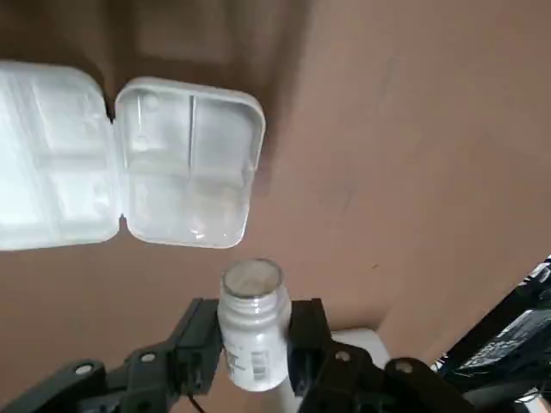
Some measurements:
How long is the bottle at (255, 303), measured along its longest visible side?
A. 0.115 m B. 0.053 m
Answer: B
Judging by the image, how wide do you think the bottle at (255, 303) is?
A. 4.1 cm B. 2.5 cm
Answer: B
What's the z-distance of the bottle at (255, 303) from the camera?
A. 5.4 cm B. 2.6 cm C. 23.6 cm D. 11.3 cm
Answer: D
